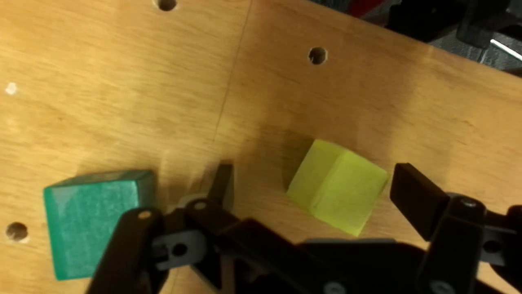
From the camera's view, the space between the yellow-green block at pixel (337, 184) and the green block at pixel (87, 200) lies on which side of the green block at pixel (87, 200), right or left? Answer in JSON.
Answer:
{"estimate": "right"}
Taking x as the pixel column, increasing rightward, which object would argmax over x return: the green block at pixel (87, 200) or the yellow-green block at pixel (337, 184)? Answer in JSON.
Answer:
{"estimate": "the yellow-green block"}
